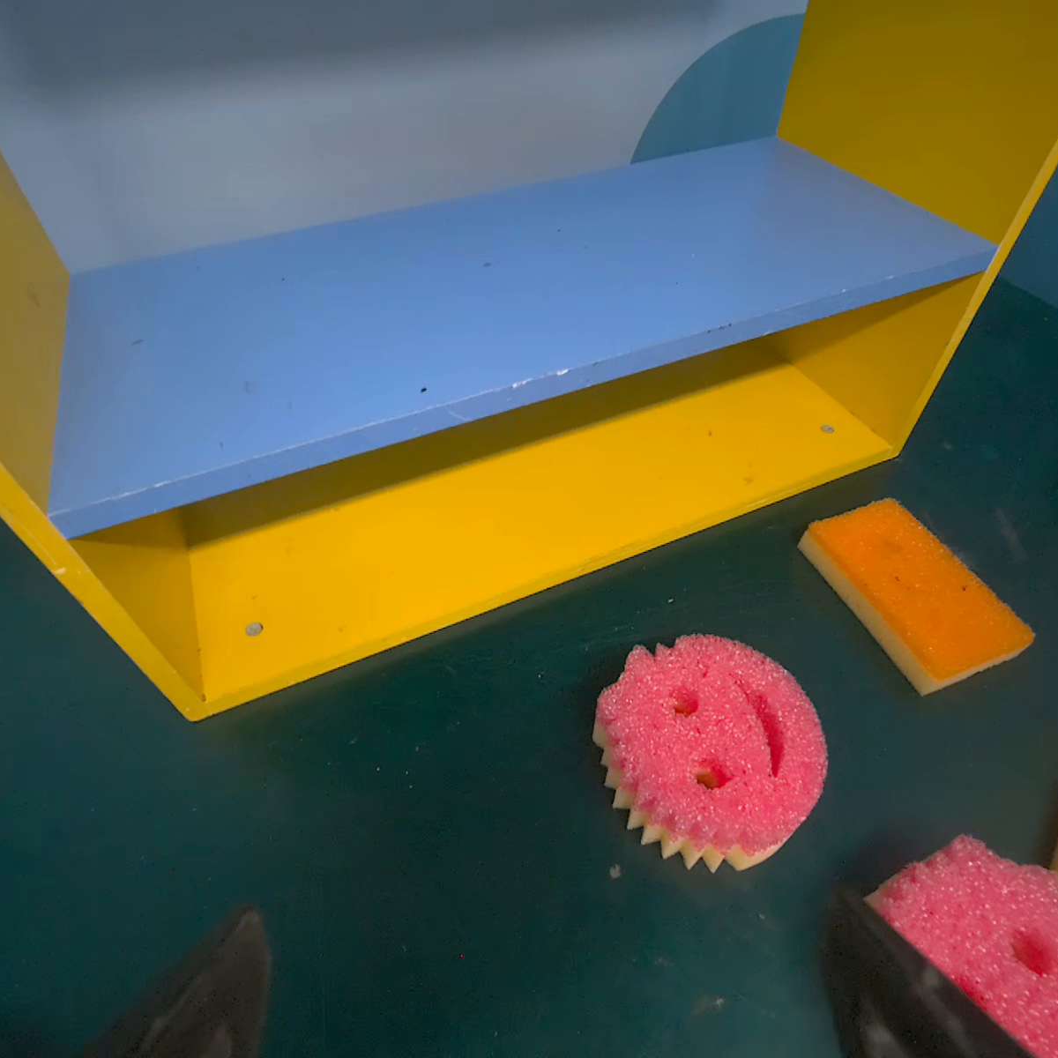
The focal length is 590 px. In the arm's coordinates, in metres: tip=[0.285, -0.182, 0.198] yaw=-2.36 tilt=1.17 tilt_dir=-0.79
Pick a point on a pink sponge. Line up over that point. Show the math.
Pink sponge: at (711, 740)
Where the gripper would land: (527, 1047)
Gap right in the image ≈ 0.085 m
Gap up in the image ≈ 0.103 m
Image right, in the arm's axes = (cos(yaw), sin(yaw)) = (cos(-2.36), sin(-2.36)) = (-0.710, -0.704)
Image up, in the arm's axes = (-sin(yaw), cos(yaw)) = (0.704, -0.710)
Move = gap right × image right + gap up × image up = 0.085 × (-0.710, -0.704) + 0.103 × (0.704, -0.710) = (0.012, -0.133) m
New position = tip + move = (0.285, -0.182) + (0.012, -0.133) = (0.297, -0.315) m
Distance to move = √(0.012² + (-0.133)²) = 0.134 m
Lined up to begin with (within 0.02 m)? 0.134 ≥ 0.02, so no
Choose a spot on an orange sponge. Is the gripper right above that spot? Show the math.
Orange sponge: at (940, 622)
Where the gripper would land: (527, 1047)
Gap right in the image ≈ 0.233 m
Gap up in the image ≈ 0.176 m
Image right, in the arm's axes = (cos(yaw), sin(yaw)) = (cos(-2.36), sin(-2.36)) = (-0.710, -0.704)
Image up, in the arm's axes = (-sin(yaw), cos(yaw)) = (0.704, -0.710)
Move = gap right × image right + gap up × image up = 0.233 × (-0.710, -0.704) + 0.176 × (0.704, -0.710) = (-0.042, -0.289) m
New position = tip + move = (0.285, -0.182) + (-0.042, -0.289) = (0.243, -0.471) m
Distance to move = √((-0.042)² + (-0.289)²) = 0.292 m
Lined up (within 0.02 m)? 0.292 ≥ 0.02, so no
